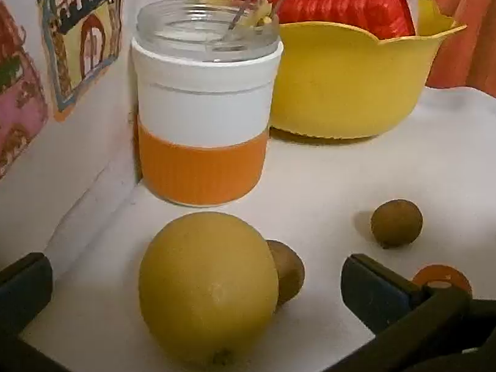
the large yellow pear at pixel (207,277) width (real) (cm): 5.2
the yellow basket at pixel (343,83) distance from lens (cm): 28.5
range the yellow basket at pixel (343,83) to the small brown fruit at pixel (397,221) (cm): 10.1
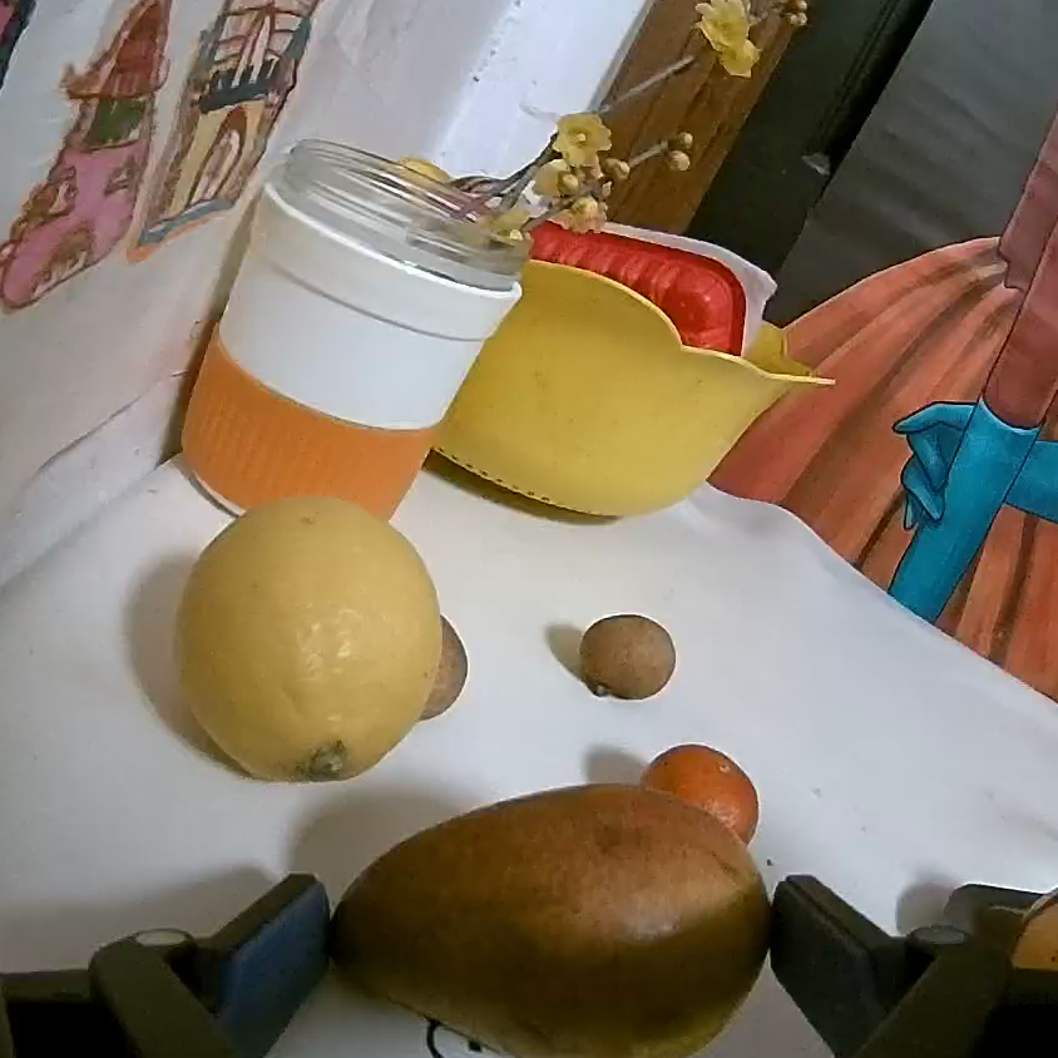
the brown-yellow mango at pixel (586,933) width (real) (cm): 6.1
the yellow bowl at pixel (586,406) distance from lens (cm): 32.8
range the yellow bowl at pixel (586,406) to the lemon at pixel (306,616) (cm): 19.1
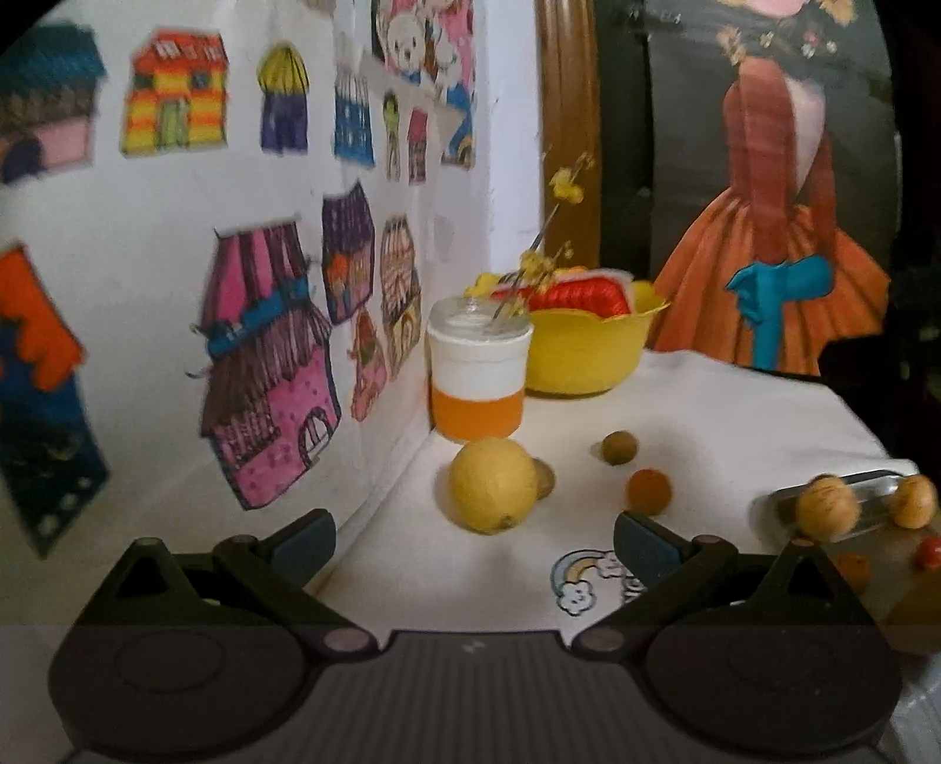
the yellow basket at pixel (580,354) distance from lens (cm): 38.9
range the large yellow pear at pixel (494,481) to the small brown fruit at pixel (619,449) (cm): 13.1
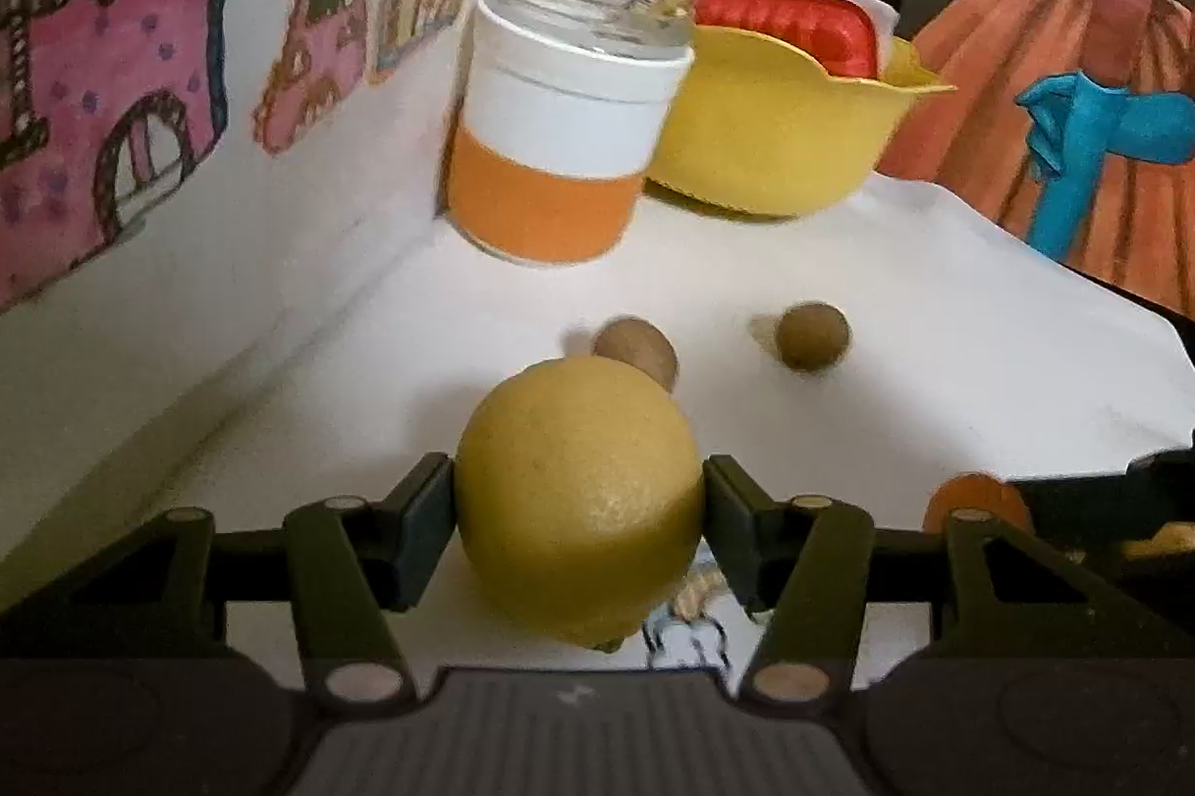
the large yellow lemon at pixel (578,466) distance from lens (cm): 13.0
range the yellow bowl at pixel (764,134) to the orange dress at pixel (1086,1) (cm): 56.6
